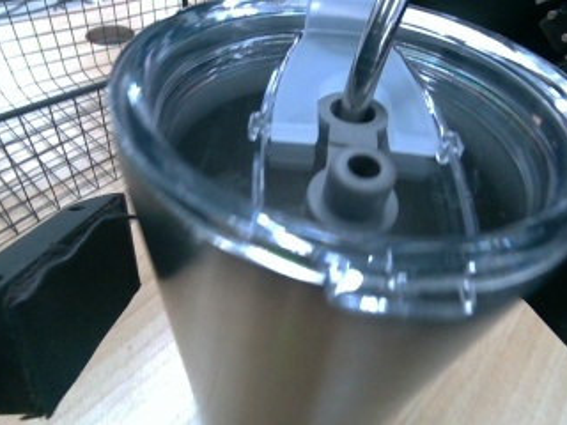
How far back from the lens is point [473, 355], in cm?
20.5 cm
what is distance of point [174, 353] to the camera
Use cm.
19.6 cm
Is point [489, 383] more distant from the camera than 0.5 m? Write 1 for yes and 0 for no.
0
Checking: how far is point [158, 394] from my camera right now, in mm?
183 mm
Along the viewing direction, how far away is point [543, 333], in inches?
8.5 in
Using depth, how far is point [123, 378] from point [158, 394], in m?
0.020 m
